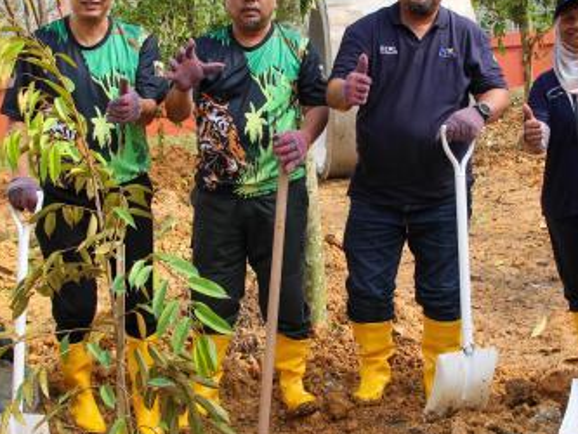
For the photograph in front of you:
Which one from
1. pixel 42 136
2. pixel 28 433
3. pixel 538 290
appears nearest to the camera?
pixel 42 136

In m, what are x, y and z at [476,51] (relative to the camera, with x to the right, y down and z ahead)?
(0.72, -0.63, 3.88)

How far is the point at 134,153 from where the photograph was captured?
3.80 m

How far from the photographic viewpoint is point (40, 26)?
391 cm

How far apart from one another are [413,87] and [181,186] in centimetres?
675

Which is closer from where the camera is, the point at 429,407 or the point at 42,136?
the point at 42,136

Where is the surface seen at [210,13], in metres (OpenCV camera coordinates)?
(-0.78, -2.03, 10.18)

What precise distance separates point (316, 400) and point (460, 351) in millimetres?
666

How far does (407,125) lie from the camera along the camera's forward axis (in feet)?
12.5

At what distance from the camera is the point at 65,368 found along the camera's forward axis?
4.07 metres

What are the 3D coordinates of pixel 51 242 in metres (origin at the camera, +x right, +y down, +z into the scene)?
(-0.89, 0.09, 3.90)

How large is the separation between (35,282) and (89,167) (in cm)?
35

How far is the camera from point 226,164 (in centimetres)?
386

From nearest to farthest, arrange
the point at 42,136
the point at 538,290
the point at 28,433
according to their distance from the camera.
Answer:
the point at 42,136 < the point at 28,433 < the point at 538,290

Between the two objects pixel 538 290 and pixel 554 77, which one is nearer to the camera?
pixel 554 77

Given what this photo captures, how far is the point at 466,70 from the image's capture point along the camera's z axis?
3908 mm

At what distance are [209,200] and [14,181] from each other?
29.1 inches

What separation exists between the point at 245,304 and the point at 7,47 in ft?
9.80

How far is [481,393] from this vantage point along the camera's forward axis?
3742mm

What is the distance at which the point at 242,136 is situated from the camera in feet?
12.6

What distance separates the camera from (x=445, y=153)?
151 inches

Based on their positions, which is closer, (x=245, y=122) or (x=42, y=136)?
(x=42, y=136)

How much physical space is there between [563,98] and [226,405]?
187cm
